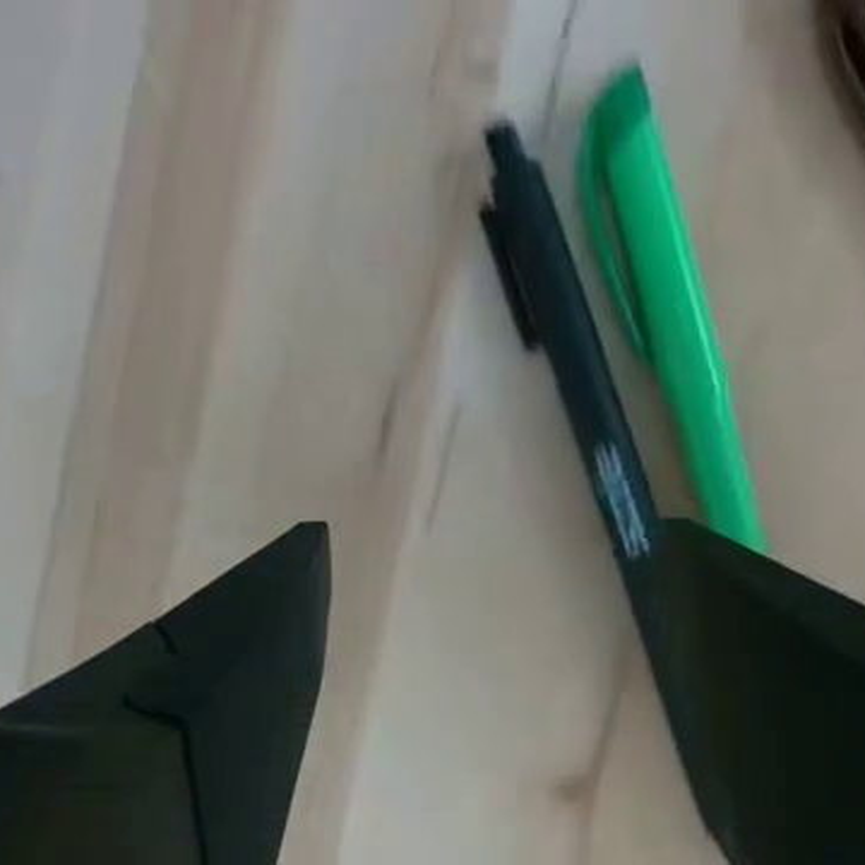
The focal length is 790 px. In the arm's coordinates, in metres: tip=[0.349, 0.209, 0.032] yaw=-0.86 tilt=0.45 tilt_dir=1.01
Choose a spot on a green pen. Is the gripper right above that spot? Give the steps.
Green pen: at (669, 313)
Spot straight below the gripper: (524, 543)
Error right in the picture: about 0.027 m
Error up in the picture: about 0.043 m
Picture right, in the arm's axes = (cos(yaw), sin(yaw)) = (cos(-0.86), sin(-0.86)) = (0.652, -0.758)
Picture up, in the arm's axes = (-sin(yaw), cos(yaw)) = (0.758, 0.652)
Move = error right * picture right + error up * picture up = 0.027 * (0.652, -0.758) + 0.043 * (0.758, 0.652) = (0.050, 0.008) m
Target = tip + move = (0.349, 0.209) + (0.050, 0.008) = (0.399, 0.217) m
Distance to move = sqrt(0.050^2 + 0.008^2) = 0.051 m
Lined up (within 0.02 m)? 0.051 >= 0.02, so no
